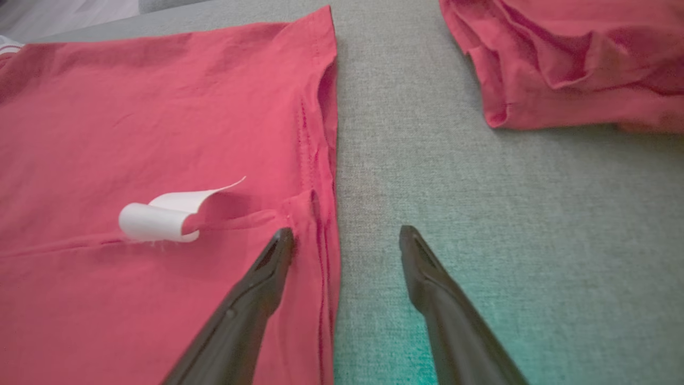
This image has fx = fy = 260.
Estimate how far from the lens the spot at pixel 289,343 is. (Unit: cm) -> Approx. 9.8 cm.
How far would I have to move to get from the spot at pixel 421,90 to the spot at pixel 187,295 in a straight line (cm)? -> Approx. 16.0 cm.
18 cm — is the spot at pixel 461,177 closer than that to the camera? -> Yes.
